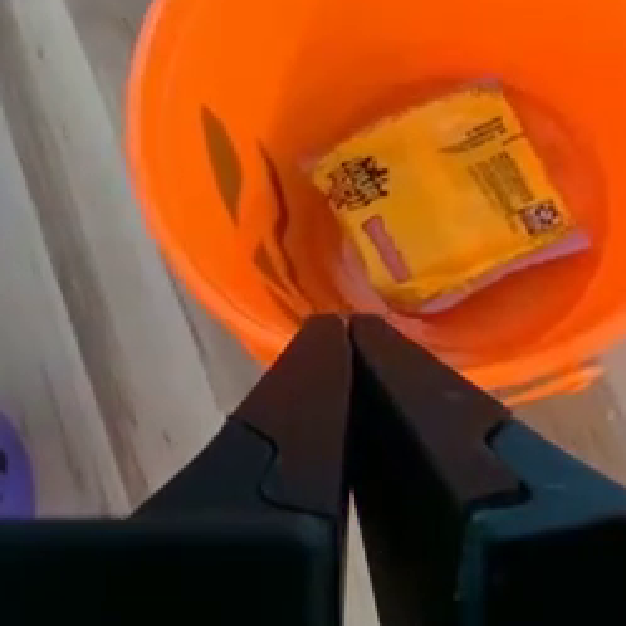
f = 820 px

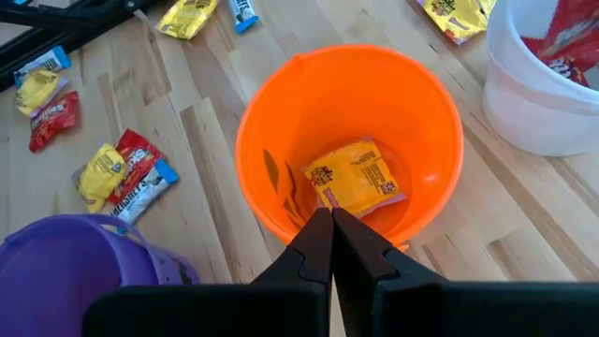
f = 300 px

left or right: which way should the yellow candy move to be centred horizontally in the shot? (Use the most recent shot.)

Right.

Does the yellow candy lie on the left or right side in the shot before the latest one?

Right.

